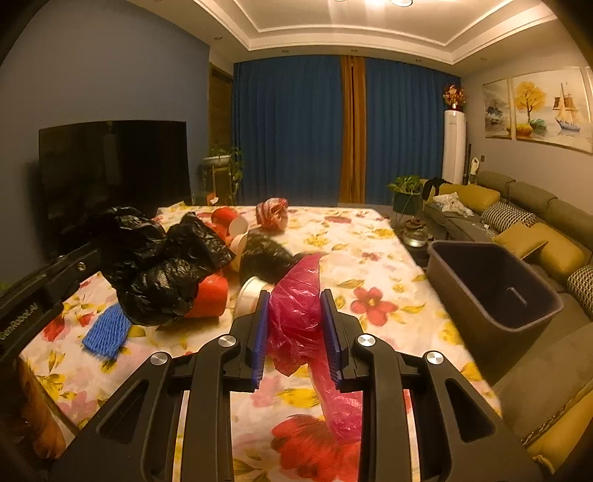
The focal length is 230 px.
[INFO] the pink plastic bag near [296, 326] or the white-rimmed cup near [250, 296] farther away: the white-rimmed cup
[INFO] the flowered tablecloth near [370, 259] or the striped bag near [272, 215] farther away: the striped bag
[INFO] the red cup near [209, 296] or the TV near [111, 174] farther away: the TV
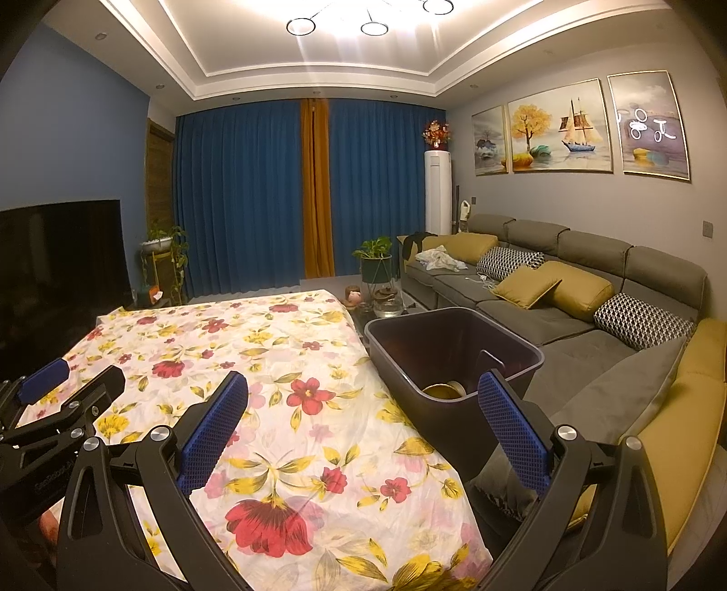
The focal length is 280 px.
[INFO] the grey sofa near [522, 321] or the dark grey bin near [455, 350] farther away: the grey sofa
[INFO] point [437, 299] or the potted plant near [375, 264] farther away: point [437, 299]
[INFO] the cloth near [255, 346] or point [521, 92] farther away: point [521, 92]
